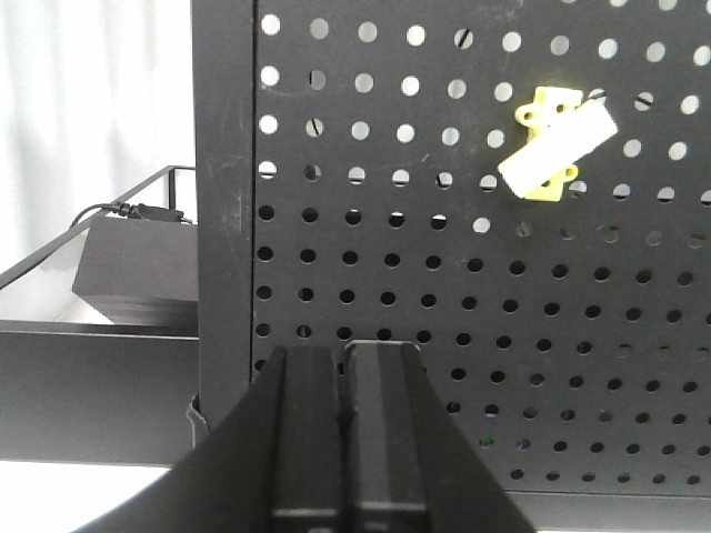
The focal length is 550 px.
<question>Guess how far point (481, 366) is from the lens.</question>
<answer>217 millimetres.</answer>
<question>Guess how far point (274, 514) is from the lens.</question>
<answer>67 millimetres.</answer>
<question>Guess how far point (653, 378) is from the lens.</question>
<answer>218 millimetres.</answer>
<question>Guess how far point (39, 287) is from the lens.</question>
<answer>324 millimetres.</answer>
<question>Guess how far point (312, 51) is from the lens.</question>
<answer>179 millimetres.</answer>
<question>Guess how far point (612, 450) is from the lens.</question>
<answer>231 millimetres.</answer>
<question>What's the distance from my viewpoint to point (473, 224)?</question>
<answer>203 millimetres.</answer>
